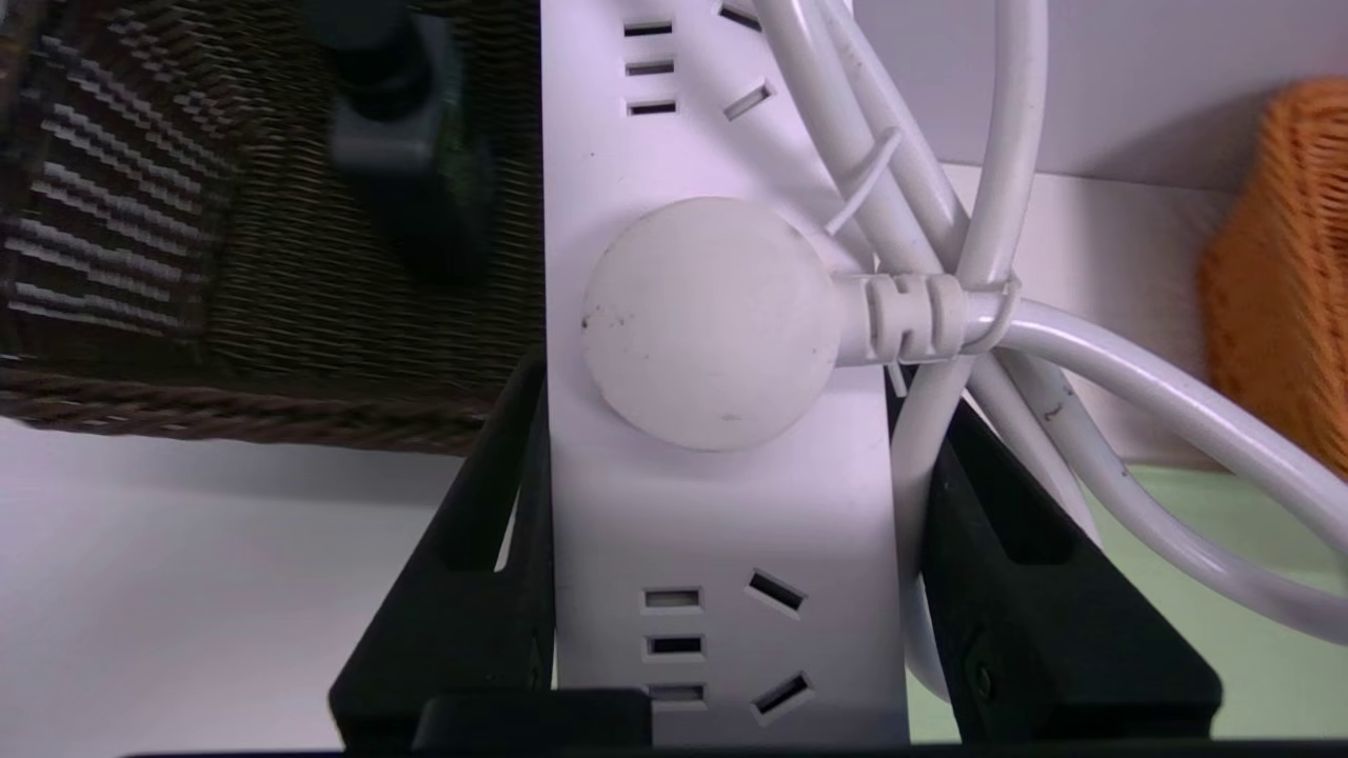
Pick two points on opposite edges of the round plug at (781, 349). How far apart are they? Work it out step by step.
Physical size ≈ 2.7 cm
Opposite edges: (749, 447), (815, 250)
Size in the image = √((815 − 749)² + (447 − 250)²) = 208 px
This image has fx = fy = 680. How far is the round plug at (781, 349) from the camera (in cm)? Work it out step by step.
Depth = focal length × physical size ÷ size in the image = 680 × 2.7 ÷ 208 = 8.8 cm
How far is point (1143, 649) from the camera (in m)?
0.07
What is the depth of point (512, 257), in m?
0.34
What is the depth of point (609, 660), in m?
0.10
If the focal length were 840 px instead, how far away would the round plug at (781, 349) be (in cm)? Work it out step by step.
Depth = focal length × physical size ÷ size in the image = 840 × 2.7 ÷ 208 = 10.9 cm
